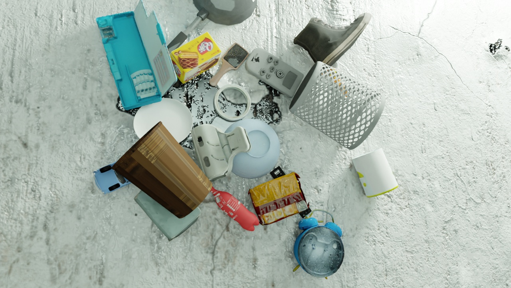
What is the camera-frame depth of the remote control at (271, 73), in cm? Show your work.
Edge pixels: (247, 56), (298, 87)
Actual span parallel to the image plane ≈ 15.4 cm
Apparent span = sqrt((298 - 247)^2 + (87 - 56)^2) = 60 px
Focal length ≈ 370 px
Depth = focal length * actual span / apparent span = 370 * 15.4 / 60 = 95.0 cm
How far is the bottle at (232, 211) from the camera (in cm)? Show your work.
Edge pixels: (212, 186), (257, 225)
Actual span parallel to the image plane ≈ 13.8 cm
Apparent span = sqrt((257 - 212)^2 + (225 - 186)^2) = 60 px
Depth = focal length * actual span / apparent span = 370 * 13.8 / 60 = 85.1 cm
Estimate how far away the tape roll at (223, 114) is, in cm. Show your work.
Edge pixels: (213, 102), (251, 102)
Actual span parallel to the image plane ≈ 9.5 cm
Apparent span = 251 - 213 = 38 px
Depth = focal length * actual span / apparent span = 370 * 9.5 / 38 = 92.5 cm
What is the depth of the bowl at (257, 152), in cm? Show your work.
Edge pixels: (251, 118), (251, 178)
Actual span parallel to the image plane ≈ 14.3 cm
Apparent span = 178 - 118 = 60 px
Depth = focal length * actual span / apparent span = 370 * 14.3 / 60 = 88.2 cm
